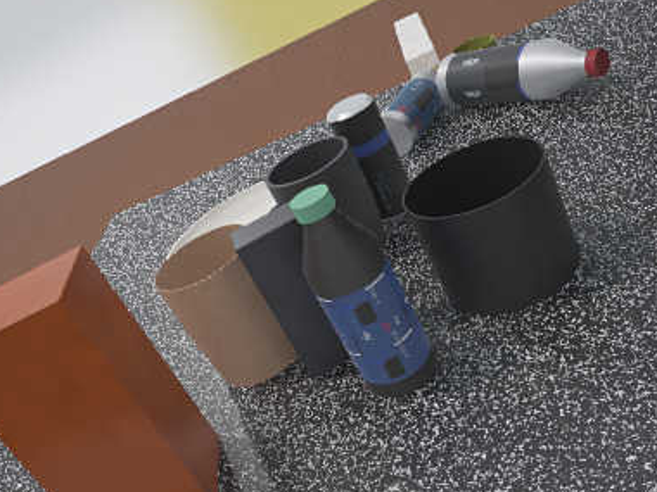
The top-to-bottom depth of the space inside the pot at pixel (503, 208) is 3.6 inches.
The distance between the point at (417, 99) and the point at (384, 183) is 8.3 inches.
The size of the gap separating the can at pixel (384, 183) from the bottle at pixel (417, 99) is 4.1 inches.
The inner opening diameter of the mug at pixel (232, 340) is 3.8 inches.
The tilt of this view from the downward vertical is 64 deg.
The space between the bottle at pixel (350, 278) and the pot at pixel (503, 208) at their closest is 1.8 inches.
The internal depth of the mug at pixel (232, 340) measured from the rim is 4.5 inches.
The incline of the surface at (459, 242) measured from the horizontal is 90 deg.
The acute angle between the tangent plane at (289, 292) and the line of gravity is 0 deg.
